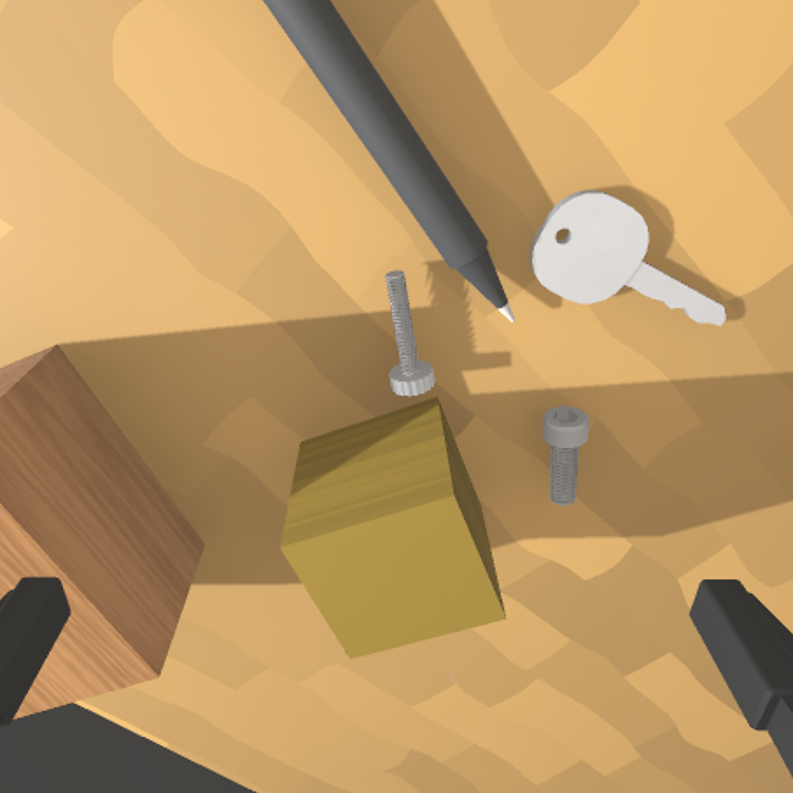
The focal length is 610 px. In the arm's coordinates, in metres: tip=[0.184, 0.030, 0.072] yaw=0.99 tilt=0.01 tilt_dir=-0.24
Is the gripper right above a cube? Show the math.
Cube: pixel (391, 533)
Going straight down, the gripper lands at: (378, 358)
Offset right in the image ≈ 0.004 m
Offset up in the image ≈ -0.024 m
Image right, in the arm's axes = (cos(yaw), sin(yaw)) = (cos(0.99), sin(0.99)) = (0.549, 0.836)
Image up, in the arm's axes = (-sin(yaw), cos(yaw)) = (-0.836, 0.549)
Move = offset right × image right + offset up × image up = 0.004 × (0.549, 0.836) + (-0.024) × (-0.836, 0.549) = (0.022, -0.010) m
Goal = tip + move = (0.184, 0.030) + (0.022, -0.010) = (0.206, 0.020) m
Distance to move = √(0.022² + (-0.010)²) = 0.024 m
Lined up (within 0.02 m)? 0.024 ≥ 0.02, so no
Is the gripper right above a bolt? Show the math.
Bolt: pixel (407, 370)
Going straight down, the gripper lands at: (378, 358)
Offset right in the image ≈ 0.008 m
Offset up in the image ≈ 0.000 m
Image right, in the arm's axes = (cos(yaw), sin(yaw)) = (cos(0.99), sin(0.99)) = (0.549, 0.836)
Image up, in the arm's axes = (-sin(yaw), cos(yaw)) = (-0.836, 0.549)
Move = offset right × image right + offset up × image up = 0.008 × (0.549, 0.836) + 0.000 × (-0.836, 0.549) = (0.004, 0.007) m
Goal = tip + move = (0.184, 0.030) + (0.004, 0.007) = (0.188, 0.037) m
Distance to move = √(0.004² + 0.007²) = 0.008 m
Lined up (within 0.02 m)? 0.008 < 0.02, so yes
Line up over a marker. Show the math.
Marker: pixel (352, 83)
Going straight down, the gripper lands at: (378, 358)
Offset right in the image ≈ -0.005 m
Offset up in the image ≈ 0.070 m
Image right, in the arm's axes = (cos(yaw), sin(yaw)) = (cos(0.99), sin(0.99)) = (0.549, 0.836)
Image up, in the arm's axes = (-sin(yaw), cos(yaw)) = (-0.836, 0.549)
Move = offset right × image right + offset up × image up = -0.005 × (0.549, 0.836) + 0.070 × (-0.836, 0.549) = (-0.061, 0.034) m
Goal = tip + move = (0.184, 0.030) + (-0.061, 0.034) = (0.123, 0.064) m
Distance to move = √((-0.061)² + 0.034²) = 0.070 m
Lined up before the move (within 0.02 m)? 0.070 ≥ 0.02, so no
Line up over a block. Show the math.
Block: pixel (6, 517)
Going straight down, the gripper lands at: (378, 358)
Offset right in the image ≈ -0.081 m
Offset up in the image ≈ -0.015 m
Image right, in the arm's axes = (cos(yaw), sin(yaw)) = (cos(0.99), sin(0.99)) = (0.549, 0.836)
Image up, in the arm's axes = (-sin(yaw), cos(yaw)) = (-0.836, 0.549)
Move = offset right × image right + offset up × image up = -0.081 × (0.549, 0.836) + (-0.015) × (-0.836, 0.549) = (-0.032, -0.076) m
Goal = tip + move = (0.184, 0.030) + (-0.032, -0.076) = (0.152, -0.046) m
Distance to move = √((-0.032)² + (-0.076)²) = 0.082 m
Lined up before the move (within 0.02 m)? 0.082 ≥ 0.02, so no
